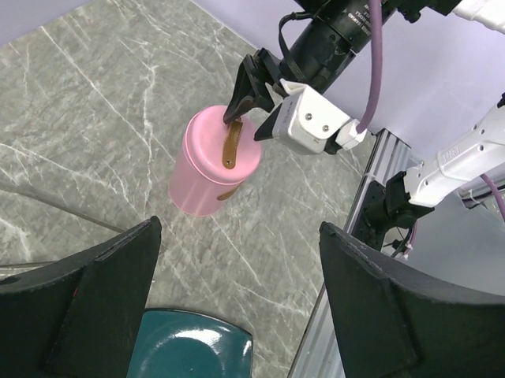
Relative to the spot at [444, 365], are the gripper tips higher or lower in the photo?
The gripper tips are higher in the photo.
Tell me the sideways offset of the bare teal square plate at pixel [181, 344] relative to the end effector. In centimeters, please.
That's 9.1cm left.
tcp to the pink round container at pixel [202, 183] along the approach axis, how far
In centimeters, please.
Still 19.7cm.
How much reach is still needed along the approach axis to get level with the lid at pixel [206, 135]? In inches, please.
Approx. 8.8in.
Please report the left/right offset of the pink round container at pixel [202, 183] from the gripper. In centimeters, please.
Looks like 6.4cm left.
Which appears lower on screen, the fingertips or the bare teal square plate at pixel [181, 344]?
The bare teal square plate at pixel [181, 344] is lower in the photo.
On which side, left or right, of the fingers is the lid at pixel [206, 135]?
The lid at pixel [206, 135]? left.
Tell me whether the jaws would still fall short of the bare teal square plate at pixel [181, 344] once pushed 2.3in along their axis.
Nope
